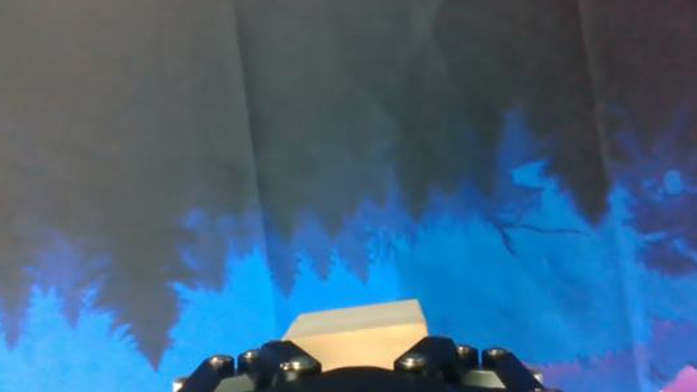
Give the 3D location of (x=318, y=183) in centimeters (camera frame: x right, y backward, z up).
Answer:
(-1.8, -35.5, 0.7)

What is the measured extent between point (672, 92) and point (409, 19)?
0.165m

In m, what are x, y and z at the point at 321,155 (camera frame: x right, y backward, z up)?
(-0.016, -0.356, 0.024)

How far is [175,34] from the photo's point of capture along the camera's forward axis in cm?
36.2

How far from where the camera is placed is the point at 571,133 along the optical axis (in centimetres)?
35.3

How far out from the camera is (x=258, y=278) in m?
0.353

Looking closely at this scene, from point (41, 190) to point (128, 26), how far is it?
0.360 feet

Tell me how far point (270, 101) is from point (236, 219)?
7.3cm

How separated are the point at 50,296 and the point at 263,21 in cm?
20.5

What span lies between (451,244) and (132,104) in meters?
0.208

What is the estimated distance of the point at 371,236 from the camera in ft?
1.156

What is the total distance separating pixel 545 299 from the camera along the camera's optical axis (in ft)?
1.140

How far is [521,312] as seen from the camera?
348 millimetres

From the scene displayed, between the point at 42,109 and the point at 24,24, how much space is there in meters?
0.054

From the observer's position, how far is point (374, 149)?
355 millimetres

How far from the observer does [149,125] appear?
359mm

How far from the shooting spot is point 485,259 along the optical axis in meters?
0.350

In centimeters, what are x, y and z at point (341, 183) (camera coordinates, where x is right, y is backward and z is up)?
(-0.4, -35.5, 0.7)
